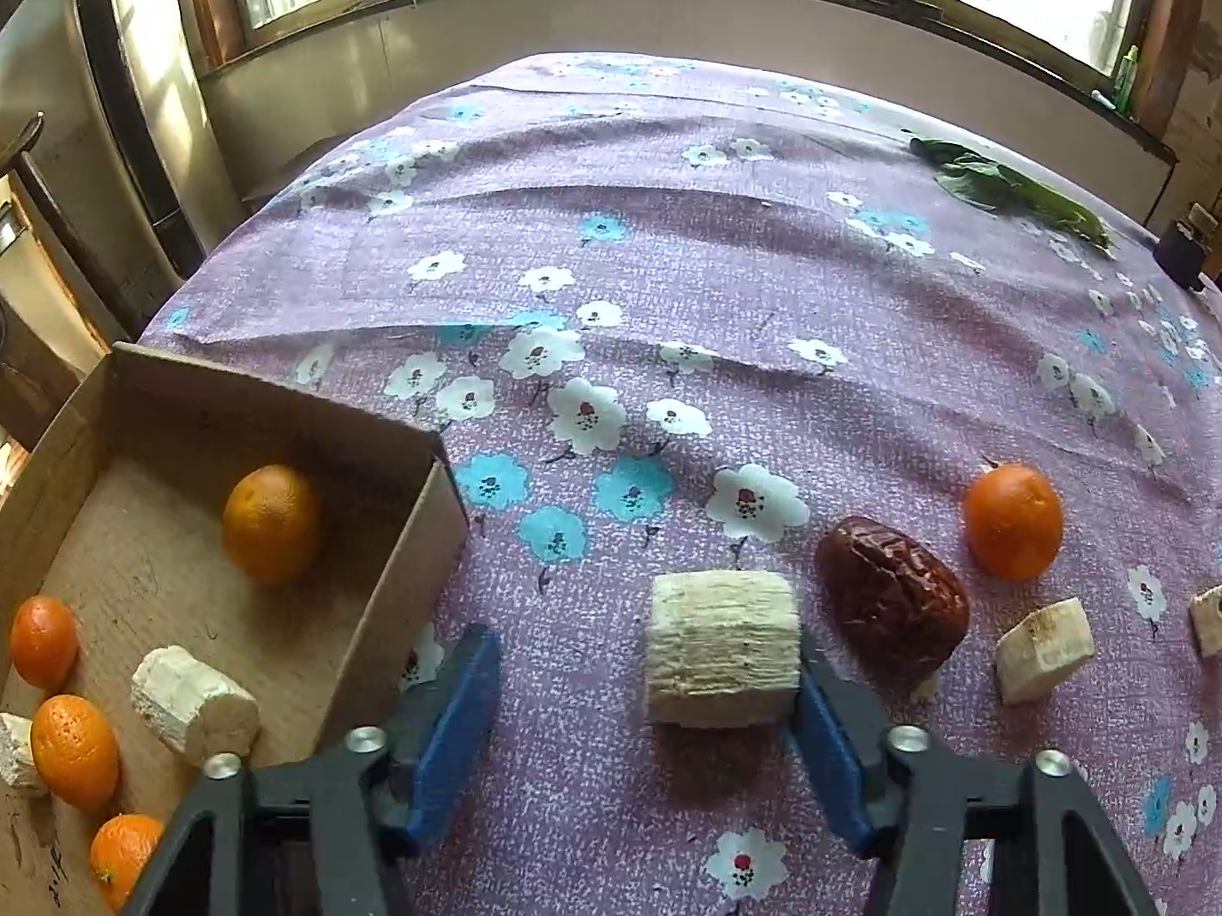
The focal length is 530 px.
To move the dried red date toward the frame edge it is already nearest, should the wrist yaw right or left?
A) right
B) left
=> B)
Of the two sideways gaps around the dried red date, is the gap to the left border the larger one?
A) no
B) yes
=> B)
